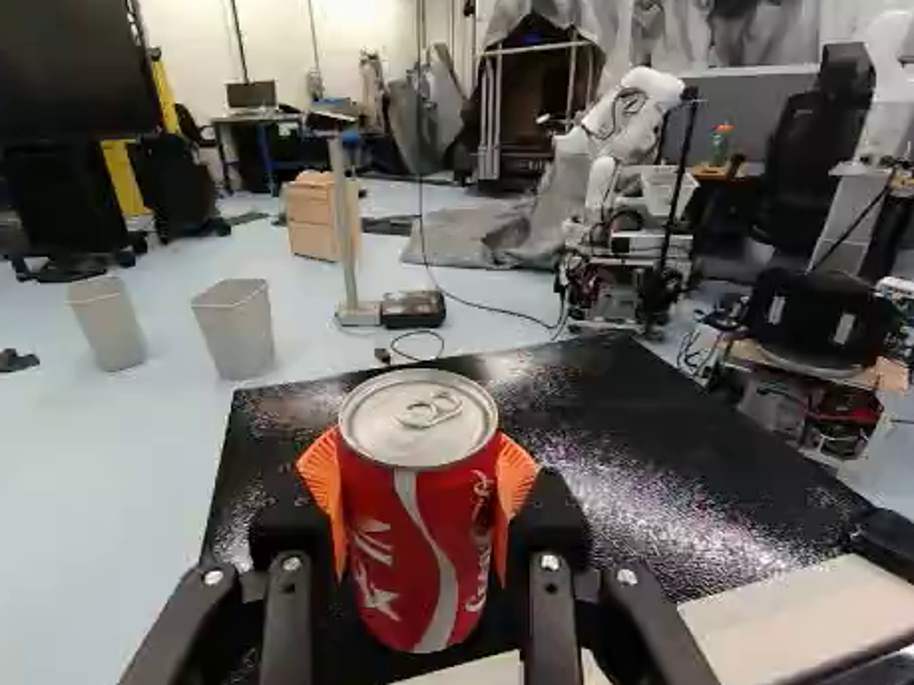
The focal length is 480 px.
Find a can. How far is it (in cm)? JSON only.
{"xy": [417, 439], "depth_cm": 15.8}
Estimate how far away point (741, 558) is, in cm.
30.3
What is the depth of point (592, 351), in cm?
56.0
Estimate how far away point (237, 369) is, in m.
2.152
